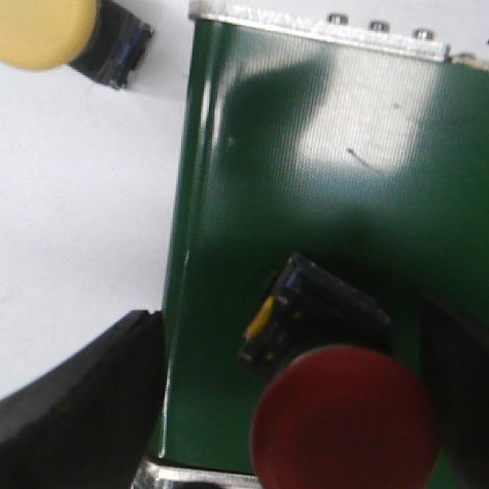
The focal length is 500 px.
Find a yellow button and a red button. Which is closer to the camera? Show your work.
Yellow button: pixel (37, 35), depth ≈ 15.1 cm
Red button: pixel (344, 424), depth ≈ 10.2 cm
Compare the depths: 10.2 < 15.1
Answer: red button
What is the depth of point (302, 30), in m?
0.155
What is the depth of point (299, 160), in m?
0.166
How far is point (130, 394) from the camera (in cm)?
10.6
